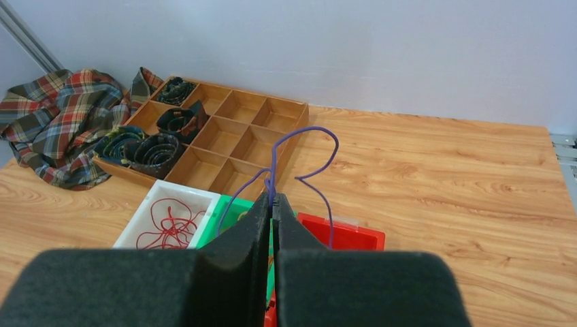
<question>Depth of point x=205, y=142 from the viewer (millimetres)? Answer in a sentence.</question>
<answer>Point x=205, y=142 is at a depth of 588 mm.</answer>
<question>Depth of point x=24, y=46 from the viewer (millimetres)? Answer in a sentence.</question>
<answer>Point x=24, y=46 is at a depth of 702 mm.</answer>
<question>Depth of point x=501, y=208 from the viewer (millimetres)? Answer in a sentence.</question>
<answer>Point x=501, y=208 is at a depth of 458 mm.</answer>
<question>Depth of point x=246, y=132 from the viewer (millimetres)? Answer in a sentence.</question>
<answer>Point x=246, y=132 is at a depth of 565 mm.</answer>
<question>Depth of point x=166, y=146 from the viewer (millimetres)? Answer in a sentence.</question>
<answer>Point x=166, y=146 is at a depth of 551 mm.</answer>
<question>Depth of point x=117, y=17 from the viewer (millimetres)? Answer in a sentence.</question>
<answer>Point x=117, y=17 is at a depth of 596 mm.</answer>
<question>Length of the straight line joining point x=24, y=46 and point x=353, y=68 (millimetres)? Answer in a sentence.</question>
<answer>The straight-line distance between point x=24, y=46 and point x=353, y=68 is 781 mm.</answer>
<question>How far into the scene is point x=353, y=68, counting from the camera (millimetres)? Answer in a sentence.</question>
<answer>The range from the camera to point x=353, y=68 is 549 mm.</answer>
